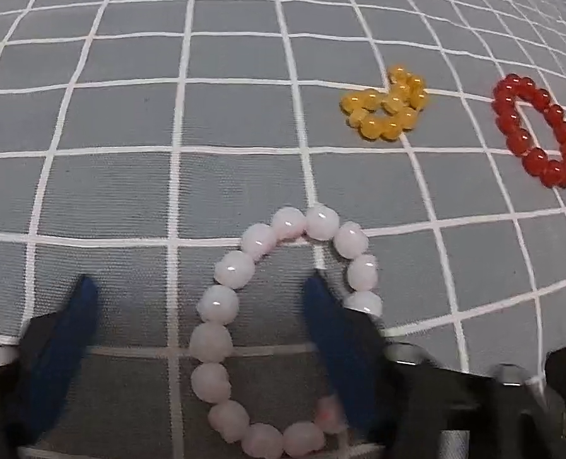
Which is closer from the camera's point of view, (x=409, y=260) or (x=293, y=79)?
(x=409, y=260)

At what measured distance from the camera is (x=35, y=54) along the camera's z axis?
148 mm

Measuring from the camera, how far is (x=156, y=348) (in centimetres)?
10.9

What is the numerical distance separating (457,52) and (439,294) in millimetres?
161

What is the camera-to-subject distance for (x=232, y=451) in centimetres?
10.2

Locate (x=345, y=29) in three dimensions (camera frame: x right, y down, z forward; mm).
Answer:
(40, -110, 196)

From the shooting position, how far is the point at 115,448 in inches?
3.73

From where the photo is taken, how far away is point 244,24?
18.2cm

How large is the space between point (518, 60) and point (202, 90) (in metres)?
0.234

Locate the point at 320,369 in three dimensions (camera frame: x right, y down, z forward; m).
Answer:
(0.013, 0.044, 0.117)

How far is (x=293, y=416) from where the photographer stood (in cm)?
11.0

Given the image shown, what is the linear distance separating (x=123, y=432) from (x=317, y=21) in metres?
0.212

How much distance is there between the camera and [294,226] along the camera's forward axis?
0.436 ft

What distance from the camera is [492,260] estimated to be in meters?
0.148

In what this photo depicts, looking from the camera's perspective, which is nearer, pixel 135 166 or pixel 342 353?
pixel 342 353

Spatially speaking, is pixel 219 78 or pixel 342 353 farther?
pixel 219 78

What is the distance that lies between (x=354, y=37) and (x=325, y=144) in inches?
3.26
